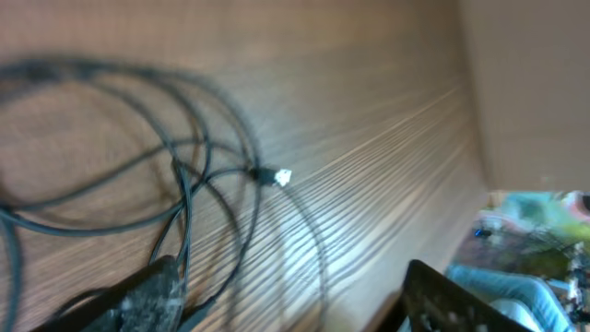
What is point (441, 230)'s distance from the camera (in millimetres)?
514

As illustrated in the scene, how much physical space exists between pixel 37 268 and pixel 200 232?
95 millimetres

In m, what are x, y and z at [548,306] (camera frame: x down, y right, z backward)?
(0.616, 1.117, -1.303)

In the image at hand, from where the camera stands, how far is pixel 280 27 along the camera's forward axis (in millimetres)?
287

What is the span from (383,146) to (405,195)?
0.087 metres

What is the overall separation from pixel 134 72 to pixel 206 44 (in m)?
0.061

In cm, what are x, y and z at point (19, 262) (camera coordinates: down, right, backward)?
(5.2, -14.9, -16.0)

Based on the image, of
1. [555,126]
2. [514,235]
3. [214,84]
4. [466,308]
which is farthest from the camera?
[514,235]

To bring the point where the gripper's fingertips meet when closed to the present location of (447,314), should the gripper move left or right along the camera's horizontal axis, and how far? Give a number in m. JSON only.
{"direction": "right", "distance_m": 0.037}

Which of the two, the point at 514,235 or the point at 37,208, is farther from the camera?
the point at 514,235

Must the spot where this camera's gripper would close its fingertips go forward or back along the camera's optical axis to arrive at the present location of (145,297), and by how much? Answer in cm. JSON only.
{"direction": "back", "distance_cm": 2.2}

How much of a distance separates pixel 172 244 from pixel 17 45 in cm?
14.7

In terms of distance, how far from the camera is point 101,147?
0.612 ft

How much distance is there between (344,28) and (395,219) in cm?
26.0

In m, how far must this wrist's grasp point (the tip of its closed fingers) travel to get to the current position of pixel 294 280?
0.209

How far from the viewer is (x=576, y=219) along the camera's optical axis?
1.859 meters

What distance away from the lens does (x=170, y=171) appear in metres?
0.214

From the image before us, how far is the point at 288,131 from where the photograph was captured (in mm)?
289

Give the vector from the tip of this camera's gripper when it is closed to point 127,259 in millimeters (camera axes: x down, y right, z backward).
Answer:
(27, -109, -99)

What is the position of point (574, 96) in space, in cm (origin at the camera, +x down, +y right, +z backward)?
(-13.1, 52.0, -55.0)

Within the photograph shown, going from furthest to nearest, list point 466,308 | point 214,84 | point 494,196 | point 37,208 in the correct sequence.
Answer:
point 494,196 → point 214,84 → point 37,208 → point 466,308

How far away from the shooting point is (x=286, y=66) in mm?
290

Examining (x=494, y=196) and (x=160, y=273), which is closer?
(x=160, y=273)

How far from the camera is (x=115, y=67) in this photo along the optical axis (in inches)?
7.58

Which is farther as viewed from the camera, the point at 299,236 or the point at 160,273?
the point at 299,236

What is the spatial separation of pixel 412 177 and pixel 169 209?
356 mm

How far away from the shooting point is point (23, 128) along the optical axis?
0.533ft
